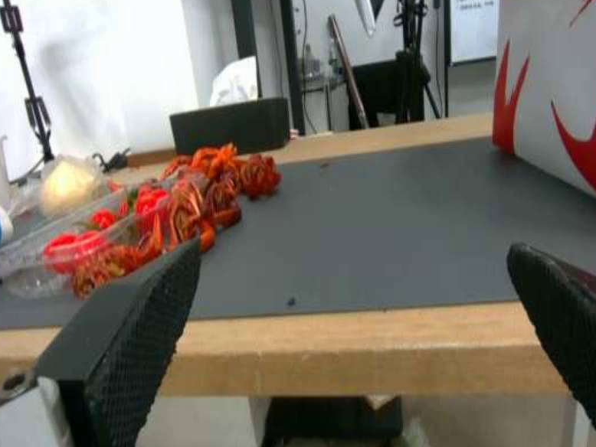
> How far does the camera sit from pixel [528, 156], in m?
0.38m.
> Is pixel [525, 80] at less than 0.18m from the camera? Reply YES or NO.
NO.
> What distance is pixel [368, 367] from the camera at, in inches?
7in.
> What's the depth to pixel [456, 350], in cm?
18cm.
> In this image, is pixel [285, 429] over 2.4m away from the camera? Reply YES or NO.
NO.
